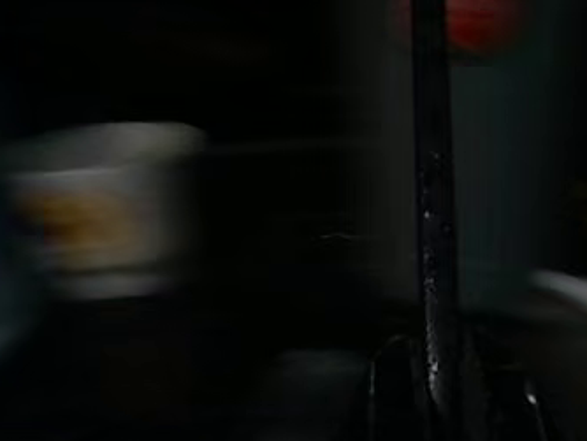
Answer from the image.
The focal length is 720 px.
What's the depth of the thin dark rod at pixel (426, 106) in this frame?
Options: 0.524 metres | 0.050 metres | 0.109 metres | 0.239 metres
0.109 metres
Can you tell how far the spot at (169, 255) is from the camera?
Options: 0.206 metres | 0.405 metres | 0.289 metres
0.405 metres
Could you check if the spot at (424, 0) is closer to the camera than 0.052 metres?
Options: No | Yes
No
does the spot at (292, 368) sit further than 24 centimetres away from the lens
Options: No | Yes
Yes
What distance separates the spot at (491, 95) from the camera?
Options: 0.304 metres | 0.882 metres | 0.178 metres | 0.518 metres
0.304 metres
